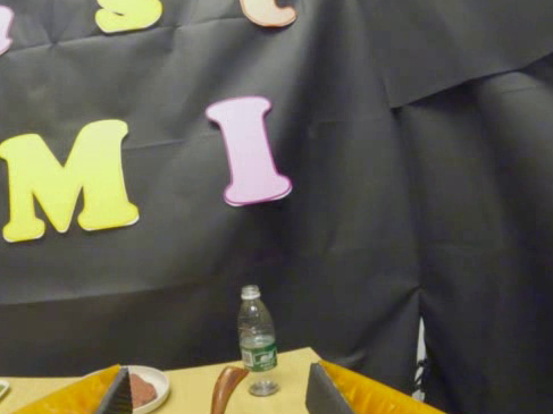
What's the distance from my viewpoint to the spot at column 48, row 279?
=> 75.0 cm
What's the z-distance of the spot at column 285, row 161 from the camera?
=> 92.8 cm
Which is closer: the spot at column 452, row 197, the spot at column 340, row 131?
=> The spot at column 452, row 197
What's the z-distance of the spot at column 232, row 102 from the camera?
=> 91.2 cm
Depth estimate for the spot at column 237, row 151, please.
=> 90.3 cm
